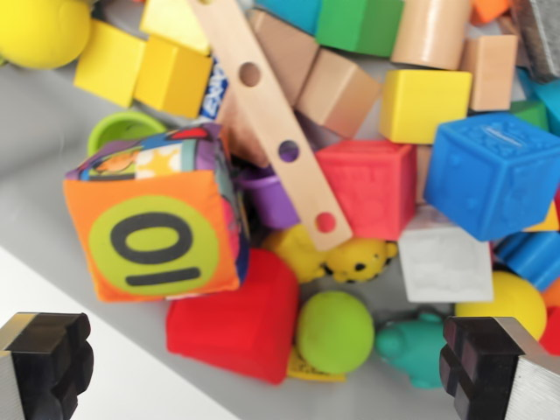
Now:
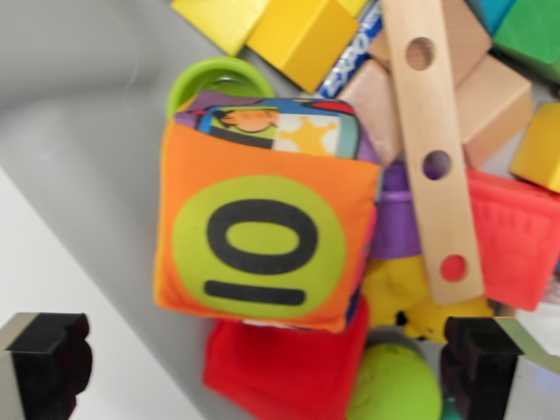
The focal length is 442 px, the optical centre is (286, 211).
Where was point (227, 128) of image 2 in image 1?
[101, 173]
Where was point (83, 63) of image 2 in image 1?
[19, 147]
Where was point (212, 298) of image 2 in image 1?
[135, 288]
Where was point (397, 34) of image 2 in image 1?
[227, 64]
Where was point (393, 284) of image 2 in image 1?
[302, 245]
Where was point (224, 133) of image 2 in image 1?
[99, 177]
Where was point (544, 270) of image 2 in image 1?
[393, 207]
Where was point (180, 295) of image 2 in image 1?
[113, 291]
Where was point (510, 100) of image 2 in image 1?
[345, 82]
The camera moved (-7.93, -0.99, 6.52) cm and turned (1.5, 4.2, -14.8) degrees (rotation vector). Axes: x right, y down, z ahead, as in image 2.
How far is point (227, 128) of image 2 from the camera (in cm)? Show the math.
Match in image 1: (101, 173)
Lens distortion: small
With the camera's turn undone = (101, 173) rotated by (-1.5, -4.2, 14.8) degrees = (78, 132)
Disparity in x = 78 - 227 = -149 px
Pixels from centre = 78 - 286 = -208 px
Depth = (focal length × move right - pixels from centre × move ahead) / disparity = (442 × (-7.93) - (-208) × 6.52) / (-149) = (-3505.06 - (-1356.16)) / (-149) = -2148.9 / (-149) = 14.4 cm
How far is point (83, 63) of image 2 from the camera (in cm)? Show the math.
Match in image 1: (19, 147)
Lens distortion: small
With the camera's turn undone = (19, 147) rotated by (-1.5, -4.2, 14.8) degrees = (0, 83)
Disparity in x = 0 - 83 = -83 px
Pixels from centre = 0 - 286 = -286 px
Depth = (focal length × move right - pixels from centre × move ahead) / disparity = (442 × (-7.93) - (-286) × 6.52) / (-83) = (-3505.06 - (-1864.72)) / (-83) = -1640.34 / (-83) = 19.8 cm
